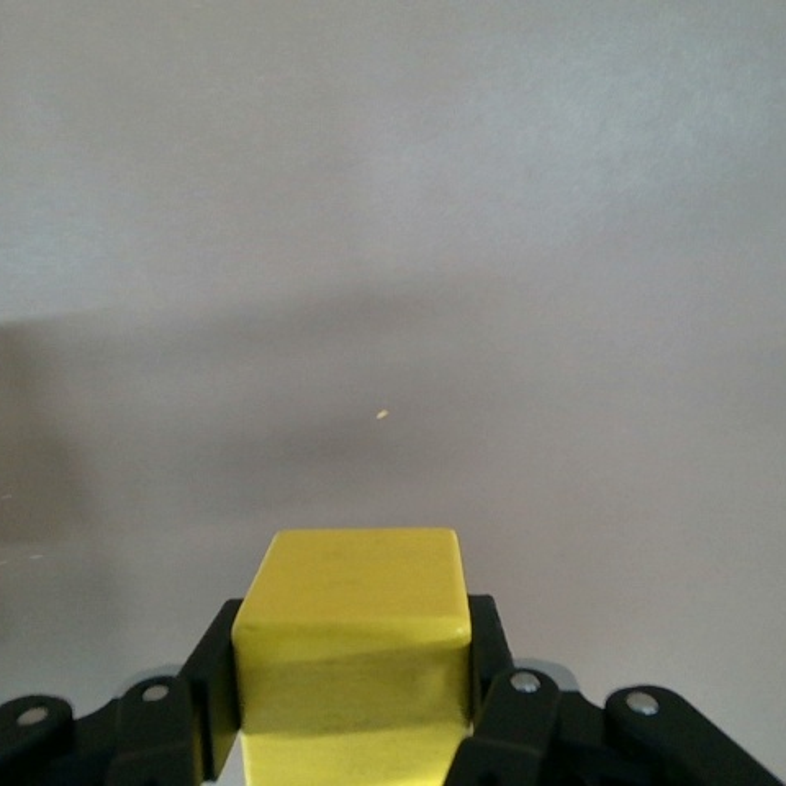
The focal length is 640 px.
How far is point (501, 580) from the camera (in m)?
0.469
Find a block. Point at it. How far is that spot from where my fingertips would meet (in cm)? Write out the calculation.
Where the fingertips would meet: at (358, 626), depth ~ 16.4 cm
Block: at (351, 631), depth ~ 12.6 cm
Forward = object depth - fingertip depth = 12.6 - 16.4 = -3.8 cm
Right of the fingertips ~ 0.1 cm
Down from the fingertips ~ -1.3 cm
Distance = sqrt(forward**2 + right**2 + down**2) = sqrt((-3.8)**2 + 0.1**2 + (-1.3)**2) = 4.0 cm
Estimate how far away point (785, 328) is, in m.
0.399
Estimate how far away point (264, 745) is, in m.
0.133
